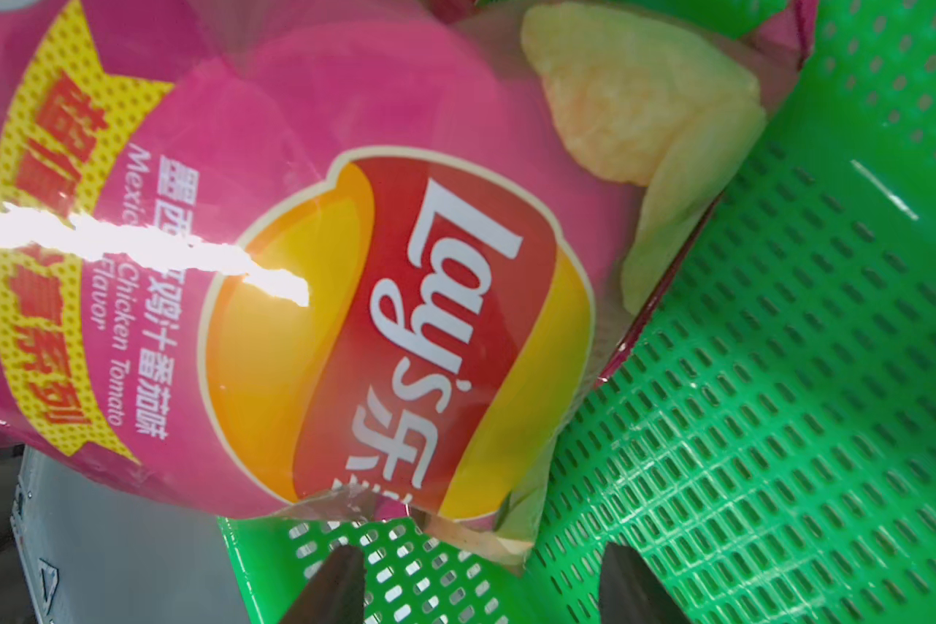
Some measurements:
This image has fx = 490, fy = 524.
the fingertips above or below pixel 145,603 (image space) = above
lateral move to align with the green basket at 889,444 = 12.1cm to the right
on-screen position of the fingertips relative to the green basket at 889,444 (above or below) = below
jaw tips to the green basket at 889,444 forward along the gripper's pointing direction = 5.0cm
